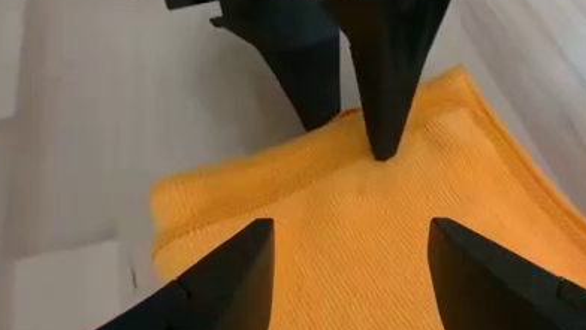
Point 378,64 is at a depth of 7.6 in.
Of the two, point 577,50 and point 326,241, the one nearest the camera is point 326,241.
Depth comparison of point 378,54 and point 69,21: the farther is point 69,21.
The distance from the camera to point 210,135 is 9.4 in.
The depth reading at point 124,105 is 9.8 in.
